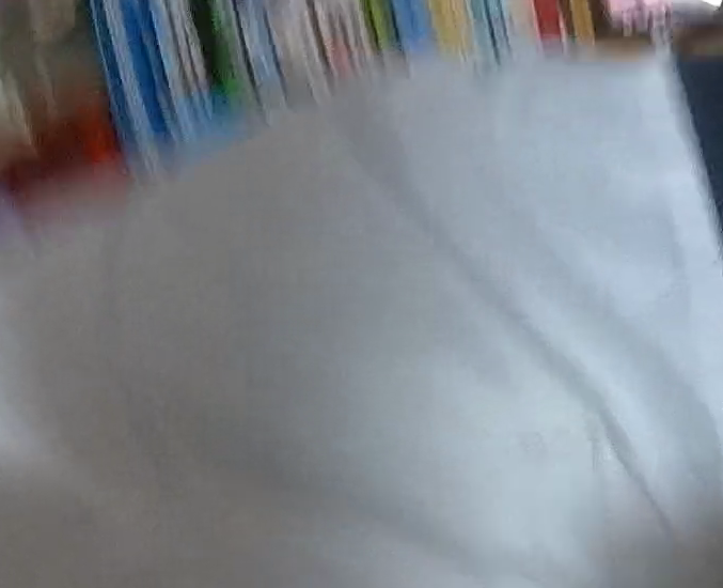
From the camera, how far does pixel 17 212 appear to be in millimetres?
695

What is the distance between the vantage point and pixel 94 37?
61.2cm

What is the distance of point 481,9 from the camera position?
52.5 centimetres

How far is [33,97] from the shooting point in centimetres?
58.0

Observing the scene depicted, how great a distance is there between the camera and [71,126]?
2.045 feet

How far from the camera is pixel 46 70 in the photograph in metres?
0.594

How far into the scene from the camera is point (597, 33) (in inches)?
18.33

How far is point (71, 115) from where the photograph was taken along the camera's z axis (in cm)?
61.0

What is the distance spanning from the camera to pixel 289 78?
59.2cm
